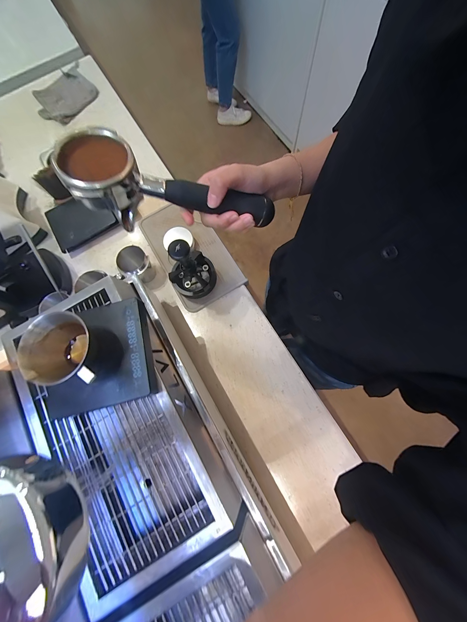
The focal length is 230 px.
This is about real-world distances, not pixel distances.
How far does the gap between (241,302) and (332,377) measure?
0.794 feet

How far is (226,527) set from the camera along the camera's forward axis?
0.812 ft

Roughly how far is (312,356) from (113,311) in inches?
13.78

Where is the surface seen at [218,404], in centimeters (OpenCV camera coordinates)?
(-2.9, 17.6, 43.4)

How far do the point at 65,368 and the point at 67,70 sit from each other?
2.771 ft

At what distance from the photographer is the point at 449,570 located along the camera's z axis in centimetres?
13.6

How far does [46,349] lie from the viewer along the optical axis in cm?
25.9

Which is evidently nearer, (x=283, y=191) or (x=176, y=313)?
(x=283, y=191)

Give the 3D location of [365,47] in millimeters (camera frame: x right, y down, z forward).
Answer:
(544, -1084, 953)

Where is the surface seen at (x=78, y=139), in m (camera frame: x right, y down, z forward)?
(-0.147, -0.162, 0.219)

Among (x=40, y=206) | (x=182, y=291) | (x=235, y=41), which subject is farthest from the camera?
(x=235, y=41)

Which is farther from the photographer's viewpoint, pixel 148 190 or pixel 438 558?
pixel 148 190

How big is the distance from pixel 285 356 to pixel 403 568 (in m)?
0.31

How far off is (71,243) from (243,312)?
1.320ft

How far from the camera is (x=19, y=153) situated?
2.024ft

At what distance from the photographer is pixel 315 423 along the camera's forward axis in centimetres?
41.5

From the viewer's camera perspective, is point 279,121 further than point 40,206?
Yes

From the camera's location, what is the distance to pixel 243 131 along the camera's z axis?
1482mm

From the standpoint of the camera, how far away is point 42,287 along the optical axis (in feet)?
1.58

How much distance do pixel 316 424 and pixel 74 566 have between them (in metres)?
0.38

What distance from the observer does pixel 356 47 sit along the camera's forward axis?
952mm

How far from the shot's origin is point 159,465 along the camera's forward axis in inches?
10.70

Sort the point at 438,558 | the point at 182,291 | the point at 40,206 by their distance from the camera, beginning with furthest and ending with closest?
the point at 40,206
the point at 182,291
the point at 438,558
